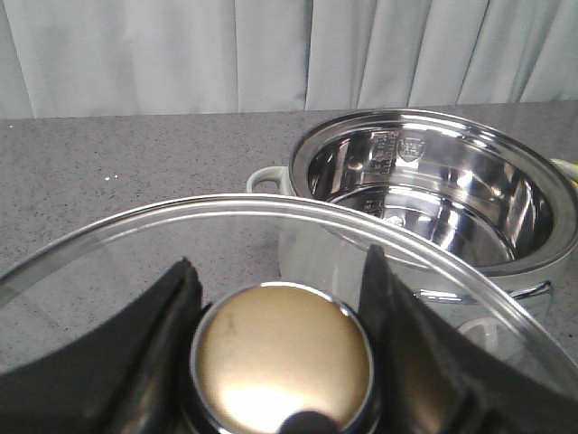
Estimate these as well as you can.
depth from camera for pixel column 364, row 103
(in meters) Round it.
0.78 meters

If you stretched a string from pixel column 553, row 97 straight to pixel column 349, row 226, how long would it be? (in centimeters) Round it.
81 centimeters

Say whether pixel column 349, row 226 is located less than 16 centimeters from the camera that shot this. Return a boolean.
false

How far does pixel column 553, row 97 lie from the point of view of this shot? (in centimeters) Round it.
84 centimeters

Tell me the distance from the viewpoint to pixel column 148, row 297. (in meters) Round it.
0.10 meters

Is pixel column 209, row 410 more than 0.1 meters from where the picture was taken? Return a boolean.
false

